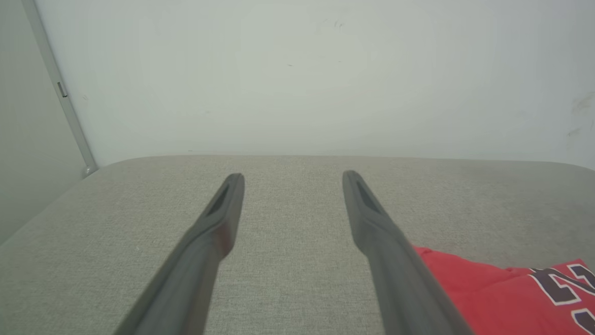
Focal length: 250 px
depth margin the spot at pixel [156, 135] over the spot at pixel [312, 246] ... 39.0 centimetres
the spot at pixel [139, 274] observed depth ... 26.2 centimetres
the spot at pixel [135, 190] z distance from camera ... 40.0 centimetres
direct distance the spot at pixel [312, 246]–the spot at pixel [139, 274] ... 18.6 centimetres
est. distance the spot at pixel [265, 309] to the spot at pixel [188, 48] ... 58.1 centimetres
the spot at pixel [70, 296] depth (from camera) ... 24.1 centimetres
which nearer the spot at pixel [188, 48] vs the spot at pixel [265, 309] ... the spot at pixel [265, 309]
